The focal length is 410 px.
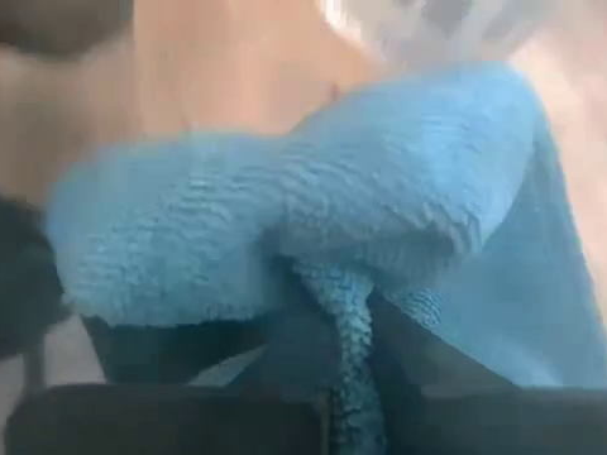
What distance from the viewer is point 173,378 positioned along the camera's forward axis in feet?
0.344

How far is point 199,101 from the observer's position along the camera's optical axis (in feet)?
0.529

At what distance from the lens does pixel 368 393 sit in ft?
0.250

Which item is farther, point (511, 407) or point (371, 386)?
point (371, 386)

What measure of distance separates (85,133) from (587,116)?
0.284m

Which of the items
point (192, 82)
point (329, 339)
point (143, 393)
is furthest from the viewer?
point (192, 82)

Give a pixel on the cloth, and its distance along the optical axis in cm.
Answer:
[358, 341], 8.1 cm

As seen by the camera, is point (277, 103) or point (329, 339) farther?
point (277, 103)

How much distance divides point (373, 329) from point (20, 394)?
86mm

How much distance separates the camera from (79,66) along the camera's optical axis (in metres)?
0.150

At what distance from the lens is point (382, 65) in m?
0.213

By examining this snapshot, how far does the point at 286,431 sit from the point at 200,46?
0.176 meters

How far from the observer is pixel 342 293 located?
3.61 inches

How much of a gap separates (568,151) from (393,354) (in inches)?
8.70

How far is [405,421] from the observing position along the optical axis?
6.2 cm

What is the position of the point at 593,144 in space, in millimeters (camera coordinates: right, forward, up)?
(174, 246, 50)

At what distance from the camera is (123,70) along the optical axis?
15.6 centimetres

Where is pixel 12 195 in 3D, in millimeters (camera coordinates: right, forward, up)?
(-86, 120, 10)
